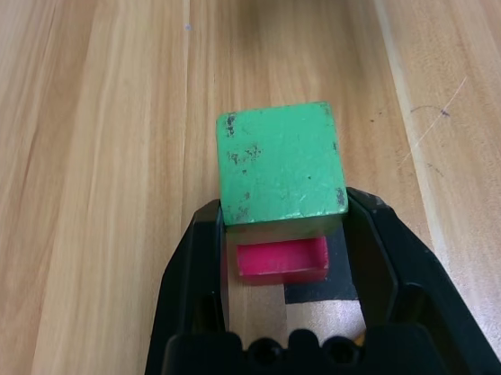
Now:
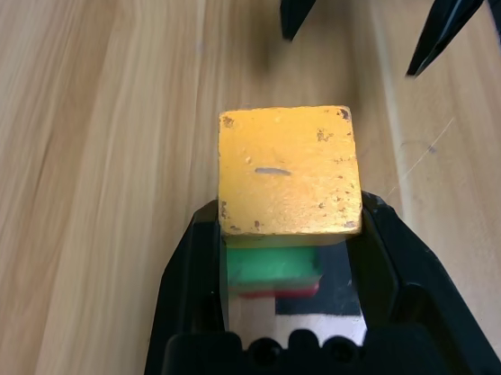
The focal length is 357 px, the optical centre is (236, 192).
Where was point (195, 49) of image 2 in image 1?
[183, 29]
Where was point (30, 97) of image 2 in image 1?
[13, 93]
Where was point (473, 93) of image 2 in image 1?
[486, 49]
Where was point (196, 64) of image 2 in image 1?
[184, 45]
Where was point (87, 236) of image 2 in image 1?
[79, 233]
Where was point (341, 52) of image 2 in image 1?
[338, 20]
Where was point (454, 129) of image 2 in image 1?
[468, 89]
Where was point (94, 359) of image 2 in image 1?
[92, 362]
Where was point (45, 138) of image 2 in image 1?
[31, 133]
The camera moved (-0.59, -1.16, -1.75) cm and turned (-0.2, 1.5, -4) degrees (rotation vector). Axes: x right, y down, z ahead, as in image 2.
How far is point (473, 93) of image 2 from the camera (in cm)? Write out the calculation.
Match in image 1: (486, 49)
Lens distortion: small
Corrected for the turn = (486, 49) rotated by (0.2, -1.5, 4) degrees = (482, 67)
Parallax in y = 67 - 93 = -26 px
Pixels from centre = 67 - 192 = -125 px
Depth = (focal length × move down - pixels from centre × move ahead) / parallax = (357 × (-1.16) - (-125) × (-1.75)) / (-26) = (-414.12 - 218.75) / (-26) = -632.87 / (-26) = 24.3 cm
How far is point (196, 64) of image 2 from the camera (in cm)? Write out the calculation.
Match in image 1: (184, 45)
Lens distortion: small
Corrected for the turn = (184, 45) rotated by (0.2, -1.5, 4) degrees = (185, 39)
Parallax in y = 39 - 64 = -25 px
Pixels from centre = 39 - 192 = -153 px
Depth = (focal length × move down - pixels from centre × move ahead) / parallax = (357 × (-1.16) - (-153) × (-1.75)) / (-25) = (-414.12 - 267.75) / (-25) = -681.87 / (-25) = 27.3 cm
